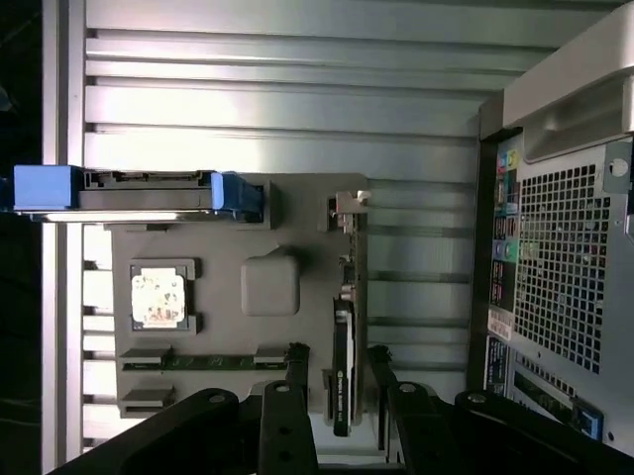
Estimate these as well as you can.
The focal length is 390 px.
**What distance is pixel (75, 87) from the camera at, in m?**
Its depth is about 0.335 m.

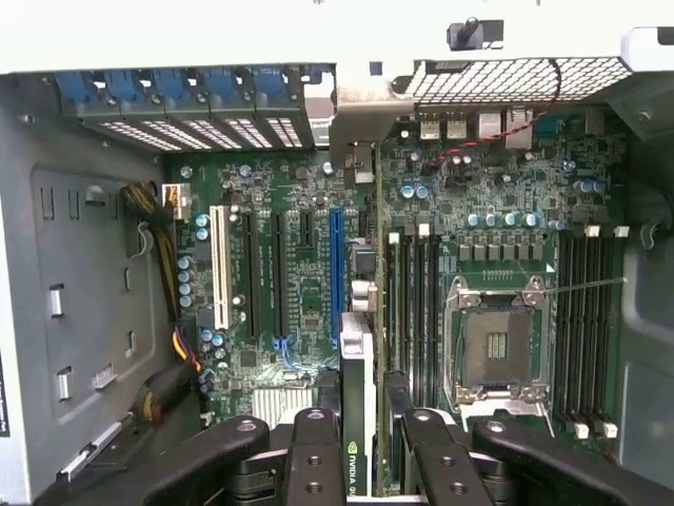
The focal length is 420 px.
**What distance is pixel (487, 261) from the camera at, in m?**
Its depth is about 0.299 m.

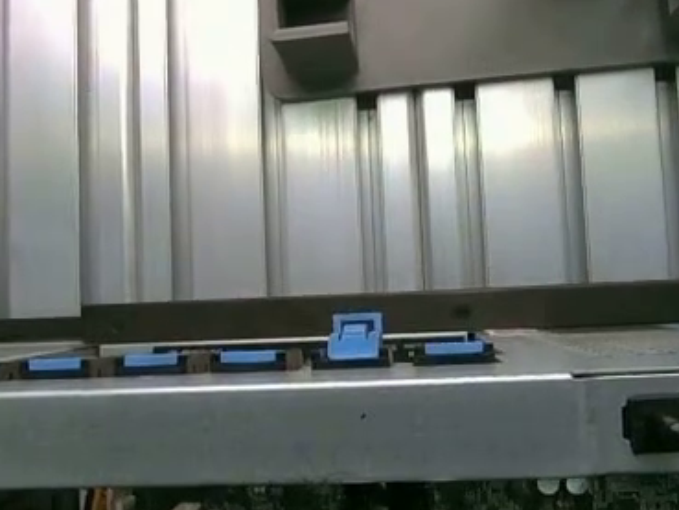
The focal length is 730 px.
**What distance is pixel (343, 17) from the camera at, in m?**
Its depth is about 0.281 m.

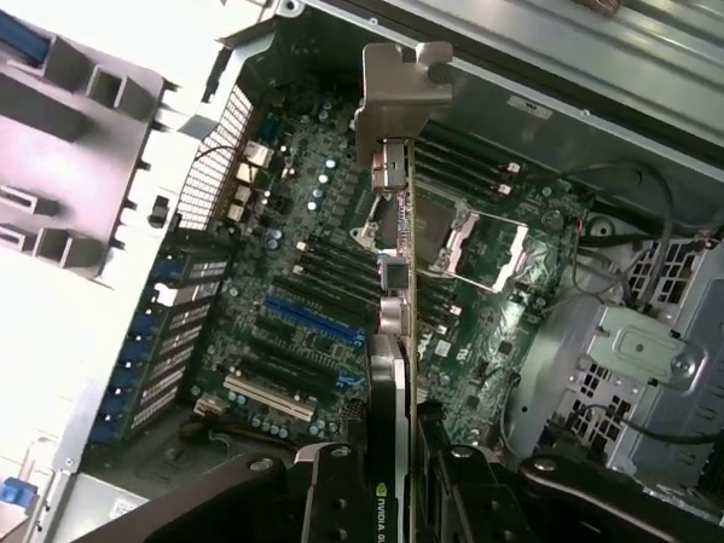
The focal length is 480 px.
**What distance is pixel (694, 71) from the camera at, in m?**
Its depth is about 0.447 m.

